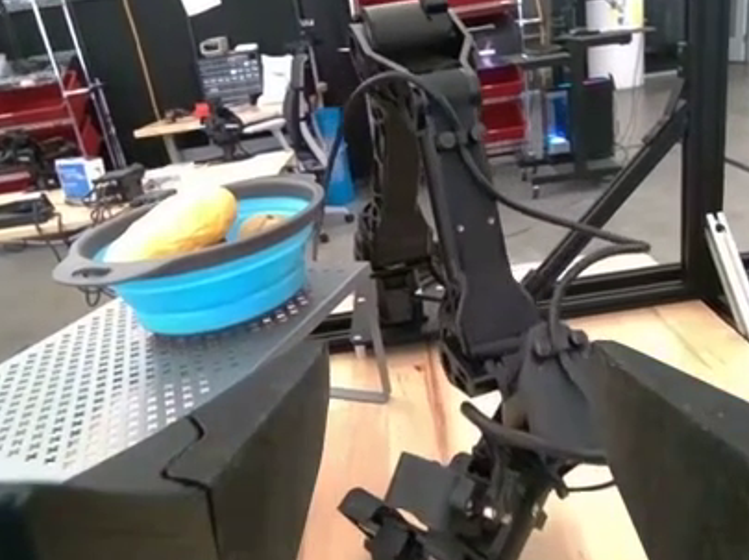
Question: Distance, please: fingertips to the bowl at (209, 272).
Answer: 0.337 metres

Question: remaining gripper advance to the yellow fruit?
Answer: 0.346 metres

Question: The yellow fruit, left or right of the fingertips, and how much?
Answer: Left by 0.184 metres

